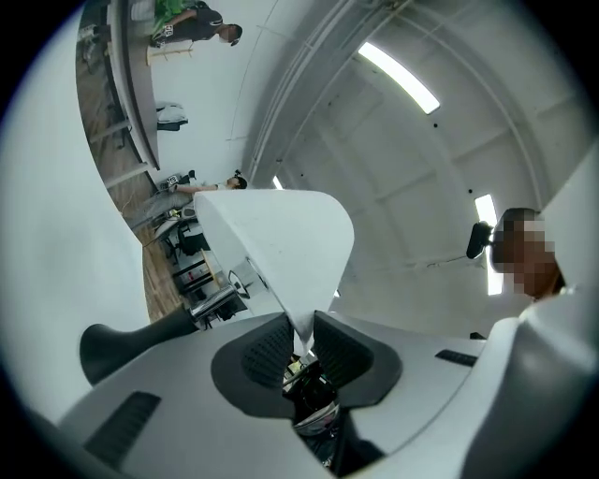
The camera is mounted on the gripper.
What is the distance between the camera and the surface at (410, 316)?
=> 285 centimetres
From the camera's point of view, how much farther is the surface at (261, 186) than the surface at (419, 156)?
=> 286 centimetres
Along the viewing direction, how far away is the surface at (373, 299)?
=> 364 centimetres
